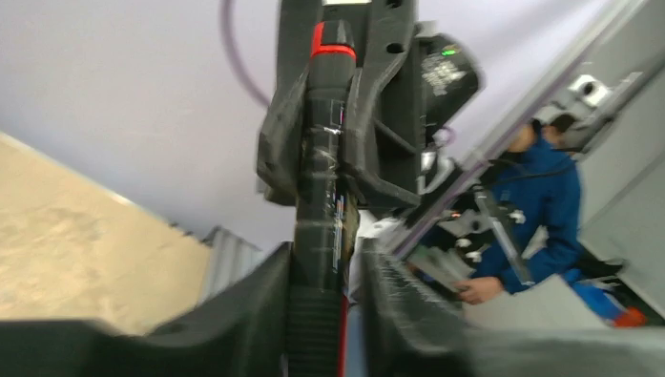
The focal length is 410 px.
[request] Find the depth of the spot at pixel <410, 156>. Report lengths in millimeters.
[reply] 177 mm
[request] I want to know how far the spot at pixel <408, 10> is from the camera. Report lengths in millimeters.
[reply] 181 mm
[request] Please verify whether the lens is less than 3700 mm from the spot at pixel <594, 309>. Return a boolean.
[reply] true
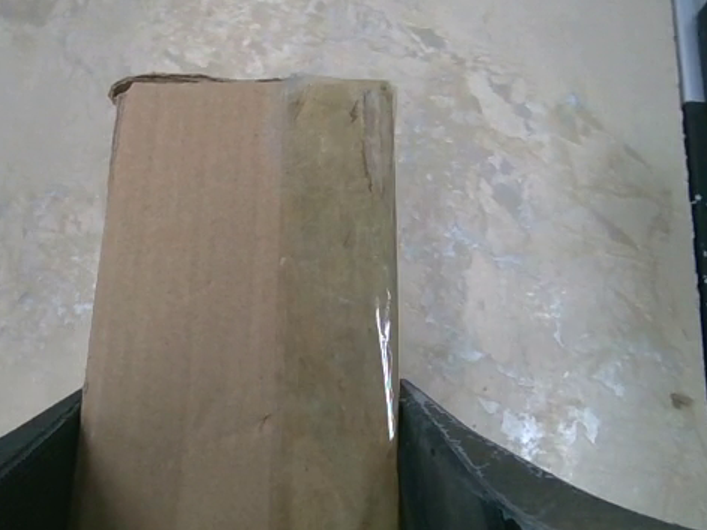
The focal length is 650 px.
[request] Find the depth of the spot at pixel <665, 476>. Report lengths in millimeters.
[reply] 308 mm
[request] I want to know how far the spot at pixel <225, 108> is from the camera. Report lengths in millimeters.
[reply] 141 mm
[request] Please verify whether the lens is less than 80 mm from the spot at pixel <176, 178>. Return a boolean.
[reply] false
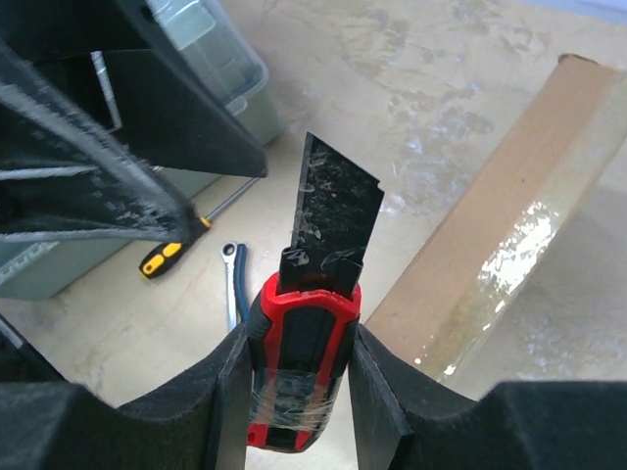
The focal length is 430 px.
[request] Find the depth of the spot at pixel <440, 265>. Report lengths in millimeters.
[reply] 267 mm
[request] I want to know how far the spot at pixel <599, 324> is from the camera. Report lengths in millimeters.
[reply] 395 mm
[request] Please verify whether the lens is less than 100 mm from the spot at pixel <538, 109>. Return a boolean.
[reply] false
